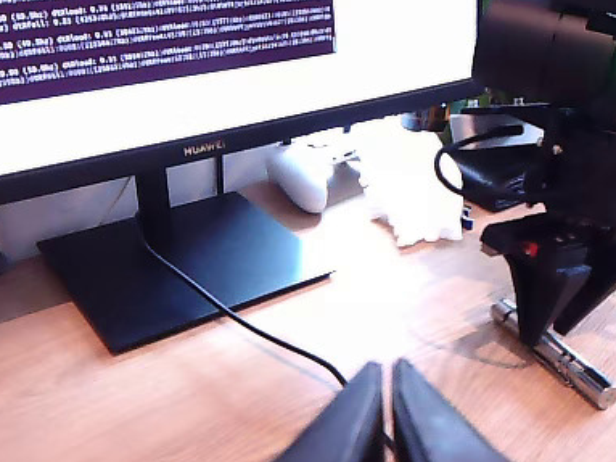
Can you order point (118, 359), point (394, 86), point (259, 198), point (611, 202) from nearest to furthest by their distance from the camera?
point (611, 202) → point (118, 359) → point (394, 86) → point (259, 198)

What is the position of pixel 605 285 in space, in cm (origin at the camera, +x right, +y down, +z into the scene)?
(19.7, 3.6, 46.8)

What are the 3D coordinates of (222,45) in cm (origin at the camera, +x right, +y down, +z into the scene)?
(-5.8, -12.7, 50.5)

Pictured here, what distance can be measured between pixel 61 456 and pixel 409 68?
385 millimetres

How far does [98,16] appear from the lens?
0.457m

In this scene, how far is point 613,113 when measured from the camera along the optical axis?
397 millimetres

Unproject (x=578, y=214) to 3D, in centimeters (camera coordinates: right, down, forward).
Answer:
(16.3, -1.0, 42.8)

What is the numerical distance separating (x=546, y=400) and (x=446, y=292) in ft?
0.441

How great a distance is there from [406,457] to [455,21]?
22.01 inches

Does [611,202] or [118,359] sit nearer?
[611,202]

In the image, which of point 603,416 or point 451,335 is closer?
point 603,416

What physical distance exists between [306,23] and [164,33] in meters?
0.108

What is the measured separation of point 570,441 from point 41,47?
0.387 metres

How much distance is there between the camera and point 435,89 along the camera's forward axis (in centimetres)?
62.1

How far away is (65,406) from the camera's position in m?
0.458

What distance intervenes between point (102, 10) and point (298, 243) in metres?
0.249

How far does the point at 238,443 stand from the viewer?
42.3cm

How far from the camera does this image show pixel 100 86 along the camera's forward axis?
46.9cm

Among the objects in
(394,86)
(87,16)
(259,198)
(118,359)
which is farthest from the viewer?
(259,198)

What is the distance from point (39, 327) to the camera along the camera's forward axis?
1.748 ft

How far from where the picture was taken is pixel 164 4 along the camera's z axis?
18.73 inches

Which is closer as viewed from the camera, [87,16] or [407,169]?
[87,16]

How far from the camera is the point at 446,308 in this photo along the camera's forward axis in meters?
0.539
